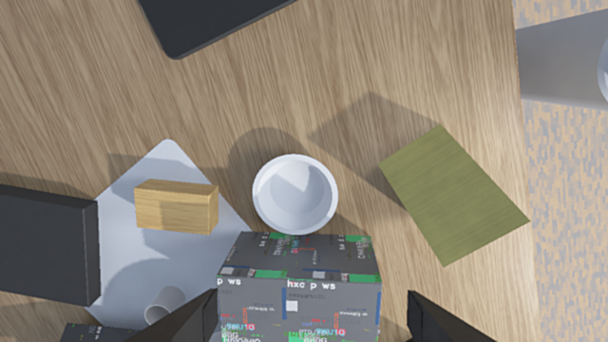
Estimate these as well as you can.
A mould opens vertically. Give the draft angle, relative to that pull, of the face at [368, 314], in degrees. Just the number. 90
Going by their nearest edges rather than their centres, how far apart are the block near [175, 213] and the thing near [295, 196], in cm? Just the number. 4.0
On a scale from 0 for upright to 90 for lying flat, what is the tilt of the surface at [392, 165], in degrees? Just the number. 37
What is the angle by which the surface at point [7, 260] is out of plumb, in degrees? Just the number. 90
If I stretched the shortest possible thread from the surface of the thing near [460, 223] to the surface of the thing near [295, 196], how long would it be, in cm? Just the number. 4.6
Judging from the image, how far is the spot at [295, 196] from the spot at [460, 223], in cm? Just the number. 14.8
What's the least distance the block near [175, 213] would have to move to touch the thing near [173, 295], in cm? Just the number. 8.6
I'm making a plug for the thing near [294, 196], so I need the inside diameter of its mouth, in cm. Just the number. 7.0
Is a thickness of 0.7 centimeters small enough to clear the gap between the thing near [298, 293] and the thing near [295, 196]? yes
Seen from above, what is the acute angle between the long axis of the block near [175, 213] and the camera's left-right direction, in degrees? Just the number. 4
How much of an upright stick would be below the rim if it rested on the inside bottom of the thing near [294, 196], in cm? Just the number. 1.9
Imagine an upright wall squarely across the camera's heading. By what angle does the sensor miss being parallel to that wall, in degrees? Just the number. 73
